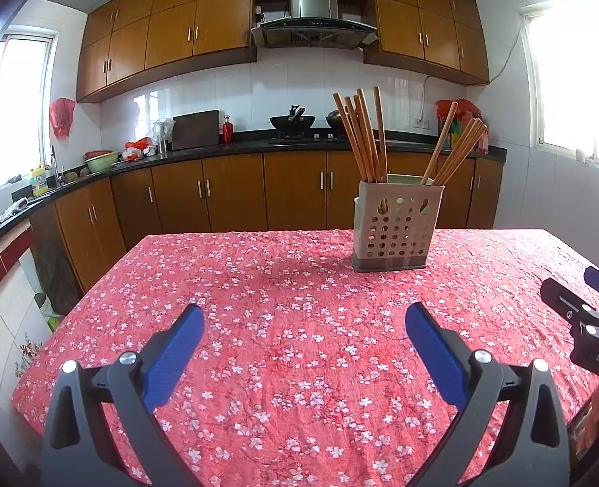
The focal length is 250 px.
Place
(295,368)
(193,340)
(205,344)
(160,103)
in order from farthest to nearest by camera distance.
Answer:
(160,103)
(205,344)
(295,368)
(193,340)

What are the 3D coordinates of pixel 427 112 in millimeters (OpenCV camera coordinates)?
(1144, -1178, 1747)

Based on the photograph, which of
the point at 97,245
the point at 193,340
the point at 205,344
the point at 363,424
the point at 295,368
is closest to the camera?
the point at 193,340

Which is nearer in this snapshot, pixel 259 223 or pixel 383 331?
pixel 383 331

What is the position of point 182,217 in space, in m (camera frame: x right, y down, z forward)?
(-0.766, -0.166, 1.464)

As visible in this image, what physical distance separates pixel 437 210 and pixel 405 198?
0.205 feet

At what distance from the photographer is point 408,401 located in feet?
0.555

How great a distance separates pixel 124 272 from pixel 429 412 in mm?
492

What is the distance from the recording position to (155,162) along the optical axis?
4.261ft

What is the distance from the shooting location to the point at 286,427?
0.157 metres

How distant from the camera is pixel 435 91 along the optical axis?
165.9cm

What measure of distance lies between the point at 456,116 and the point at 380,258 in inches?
79.63

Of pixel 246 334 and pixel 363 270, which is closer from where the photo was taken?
pixel 246 334

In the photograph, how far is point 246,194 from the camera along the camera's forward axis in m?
1.434

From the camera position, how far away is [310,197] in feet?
4.837

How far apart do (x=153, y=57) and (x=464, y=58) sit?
242.3cm

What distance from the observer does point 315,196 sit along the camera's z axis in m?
1.474

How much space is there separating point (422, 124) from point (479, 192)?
794 mm

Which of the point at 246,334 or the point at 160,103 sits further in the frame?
the point at 160,103

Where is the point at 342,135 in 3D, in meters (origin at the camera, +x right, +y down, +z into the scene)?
(0.297, -0.744, 1.548)

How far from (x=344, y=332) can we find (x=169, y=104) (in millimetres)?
2182

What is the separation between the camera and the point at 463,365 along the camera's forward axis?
5.9 cm

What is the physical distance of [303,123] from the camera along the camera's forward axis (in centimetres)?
144.1
